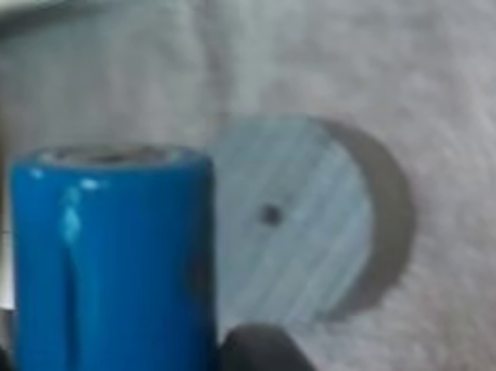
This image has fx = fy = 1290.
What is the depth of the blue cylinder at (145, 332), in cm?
9.2
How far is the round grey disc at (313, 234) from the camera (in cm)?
28.9
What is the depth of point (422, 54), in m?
0.313
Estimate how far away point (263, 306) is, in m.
0.299
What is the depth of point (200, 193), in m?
0.092
